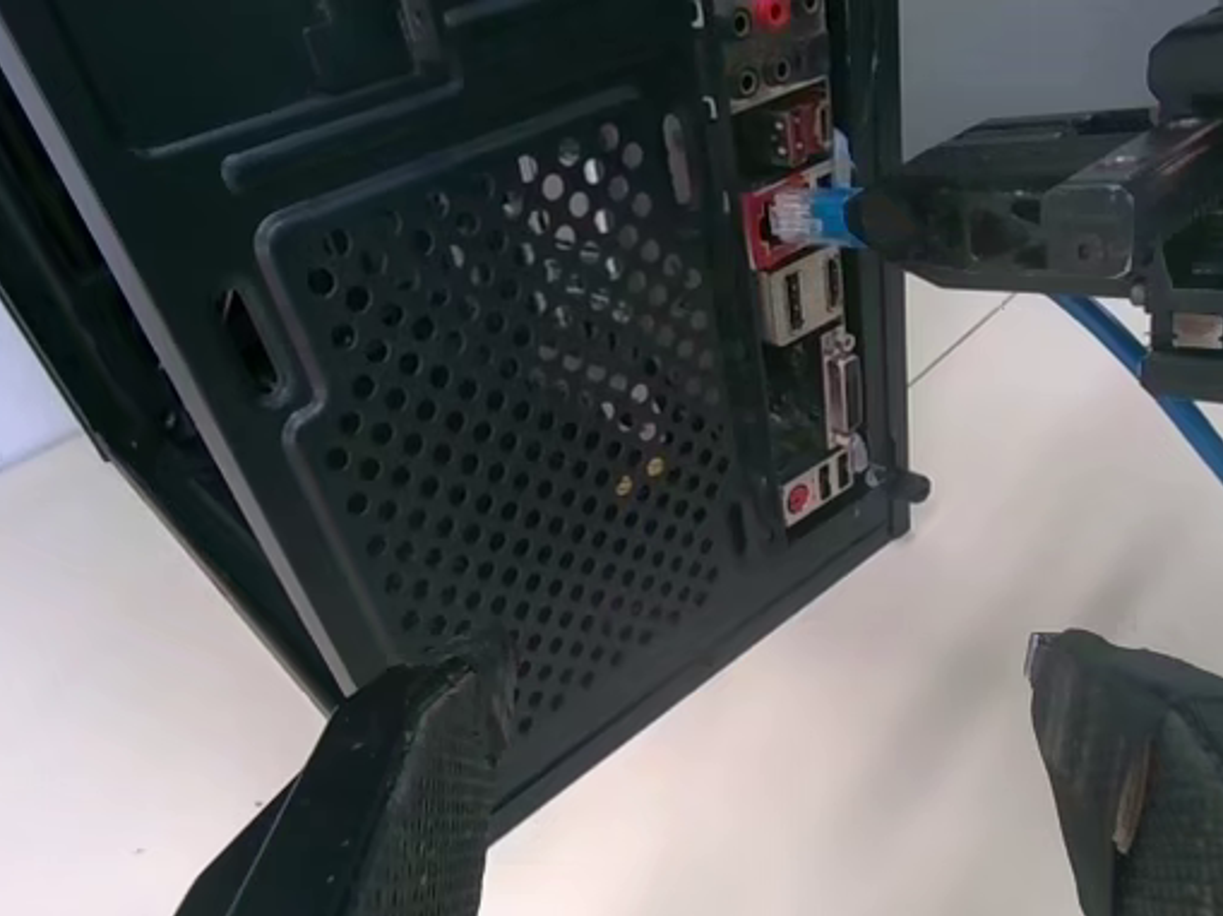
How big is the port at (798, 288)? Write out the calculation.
Actual size ≈ 2.1 cm
Endpoints: (797, 259), (801, 336)
Size in the image = √((801 − 797)² + (336 − 259)²) = 77 px
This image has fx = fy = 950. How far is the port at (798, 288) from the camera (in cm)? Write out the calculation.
Distance = focal length × actual size ÷ size in the image = 950 × 2.1 ÷ 77 = 25.9 cm
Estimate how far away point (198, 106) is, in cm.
15.0
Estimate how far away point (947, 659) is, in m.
0.286
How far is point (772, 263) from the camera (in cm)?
24.5
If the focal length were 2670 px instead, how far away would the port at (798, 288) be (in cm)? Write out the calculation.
Distance = focal length × actual size ÷ size in the image = 2670 × 2.1 ÷ 77 = 72.8 cm
